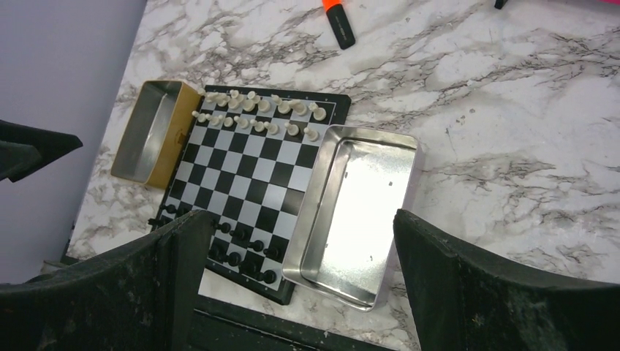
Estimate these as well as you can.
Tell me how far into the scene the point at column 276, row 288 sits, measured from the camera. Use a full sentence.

From the lens, the point at column 276, row 288 is about 39.5 cm away.

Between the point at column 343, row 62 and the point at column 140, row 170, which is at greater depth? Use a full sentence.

Of the two, the point at column 343, row 62 and the point at column 140, row 170, the farther is the point at column 140, row 170.

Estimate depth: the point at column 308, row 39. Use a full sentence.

The range from the camera to the point at column 308, row 39 is 50.5 cm.

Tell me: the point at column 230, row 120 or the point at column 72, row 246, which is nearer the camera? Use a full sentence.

Of the point at column 230, row 120 and the point at column 72, row 246, the shallower in depth is the point at column 230, row 120.

